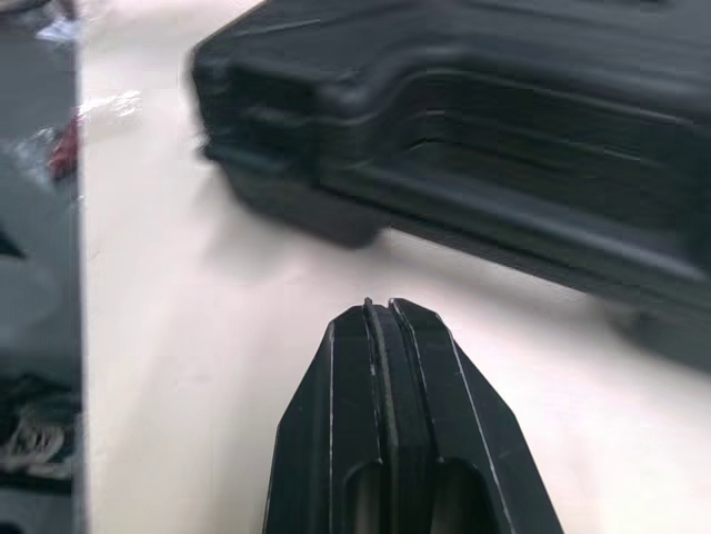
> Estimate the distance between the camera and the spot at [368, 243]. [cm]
roughly 16.1 centimeters
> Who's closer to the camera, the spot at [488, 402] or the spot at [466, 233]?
the spot at [488, 402]
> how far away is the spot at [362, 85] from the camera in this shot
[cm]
roughly 12.6 centimeters
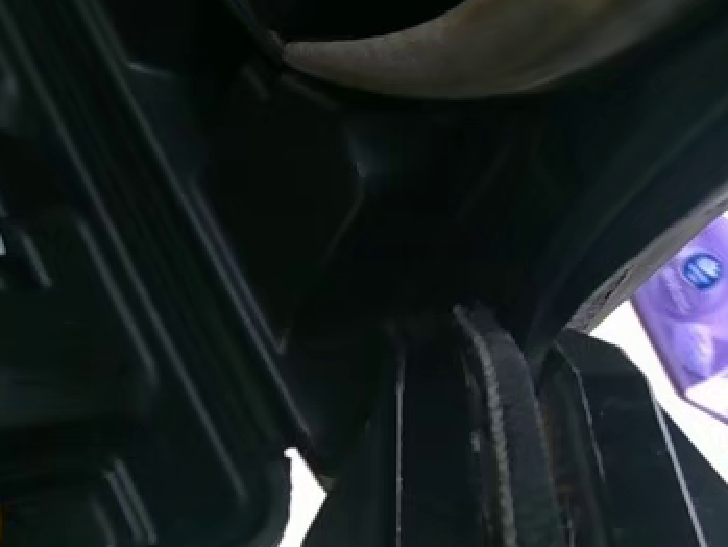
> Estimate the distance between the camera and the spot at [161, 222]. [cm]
roughly 12.1 centimeters
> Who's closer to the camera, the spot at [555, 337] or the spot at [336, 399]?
the spot at [555, 337]
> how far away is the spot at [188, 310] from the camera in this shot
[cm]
roughly 11.8 centimeters
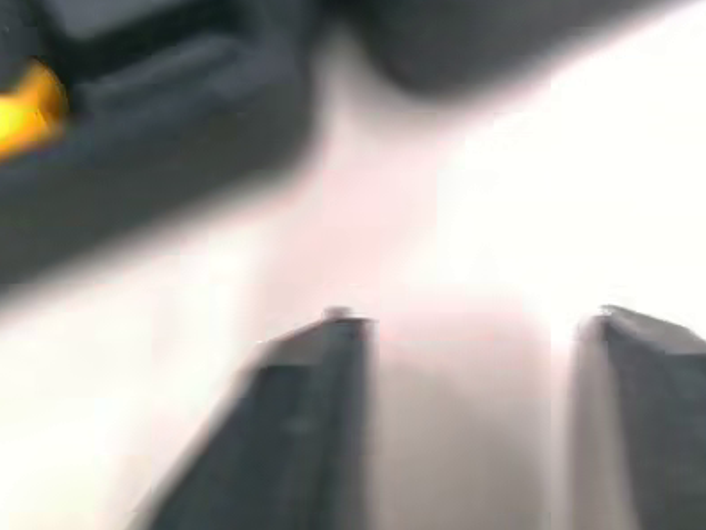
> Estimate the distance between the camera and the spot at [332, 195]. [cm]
roughly 11.5 centimeters
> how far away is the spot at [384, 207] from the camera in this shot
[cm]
roughly 11.3 centimeters
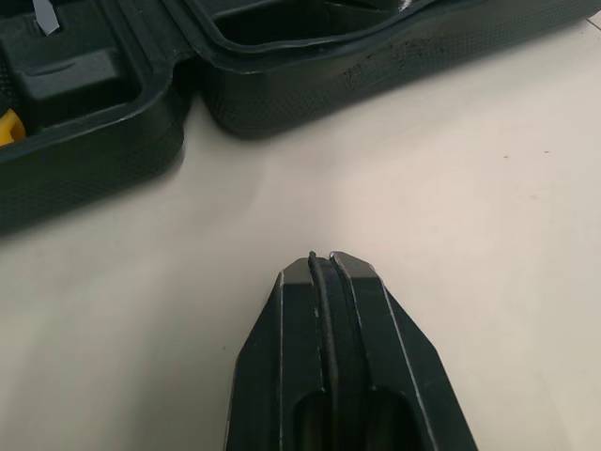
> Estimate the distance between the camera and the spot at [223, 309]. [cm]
roughly 9.2 centimeters
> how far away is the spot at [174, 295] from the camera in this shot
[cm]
roughly 9.3 centimeters
